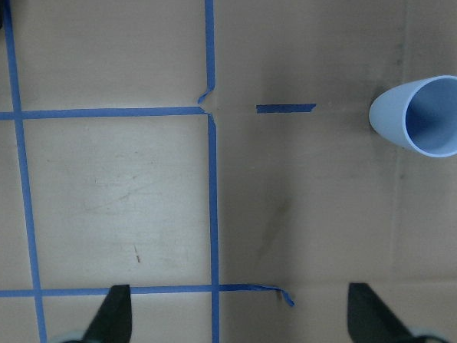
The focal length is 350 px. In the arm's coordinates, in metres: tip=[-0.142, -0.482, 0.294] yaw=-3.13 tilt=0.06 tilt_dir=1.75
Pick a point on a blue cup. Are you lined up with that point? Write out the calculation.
Blue cup: pixel (420, 116)
Spot straight below the gripper: (220, 166)
Gap right in the picture: about 0.241 m
Gap up in the picture: about 0.062 m
Picture right, in the arm's axes = (cos(yaw), sin(yaw)) = (cos(-3.13), sin(-3.13)) = (-1.000, -0.012)
Picture up, in the arm's axes = (-sin(yaw), cos(yaw)) = (0.012, -1.000)
Move = gap right * picture right + gap up * picture up = 0.241 * (-1.000, -0.012) + 0.062 * (0.012, -1.000) = (-0.240, -0.065) m
Target = tip + move = (-0.142, -0.482) + (-0.240, -0.065) = (-0.382, -0.547) m
Length of the move = sqrt((-0.240)^2 + (-0.065)^2) = 0.249 m
Lined up (within 0.02 m)? 0.249 >= 0.02, so no
